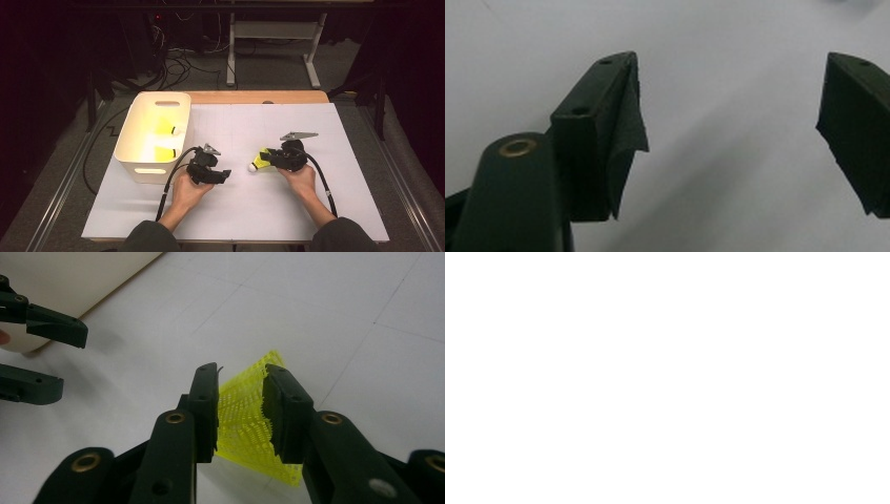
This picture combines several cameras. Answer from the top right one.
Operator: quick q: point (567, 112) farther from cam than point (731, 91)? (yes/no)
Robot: No.
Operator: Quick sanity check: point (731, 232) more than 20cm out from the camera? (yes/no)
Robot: No.
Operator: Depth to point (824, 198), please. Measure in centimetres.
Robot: 12.8cm.
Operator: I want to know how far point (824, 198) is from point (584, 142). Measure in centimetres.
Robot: 9.3cm.
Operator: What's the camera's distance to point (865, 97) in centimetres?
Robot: 8.0cm.
